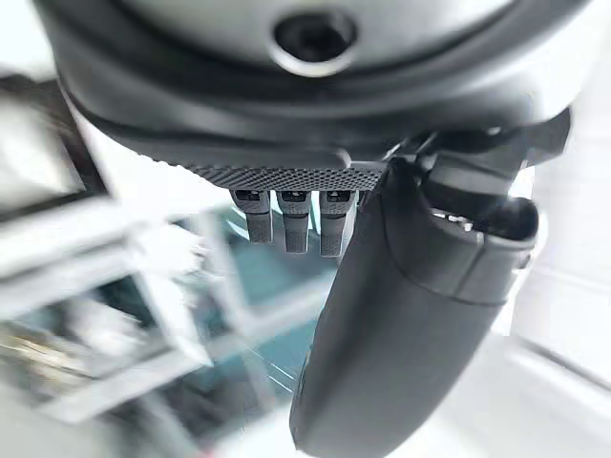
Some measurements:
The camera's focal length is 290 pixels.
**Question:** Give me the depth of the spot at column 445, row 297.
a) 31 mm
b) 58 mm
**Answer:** b

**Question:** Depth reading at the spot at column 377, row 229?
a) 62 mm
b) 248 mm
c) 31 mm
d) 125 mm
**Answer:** a

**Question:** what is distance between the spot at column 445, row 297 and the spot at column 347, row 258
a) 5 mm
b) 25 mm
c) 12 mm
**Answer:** b

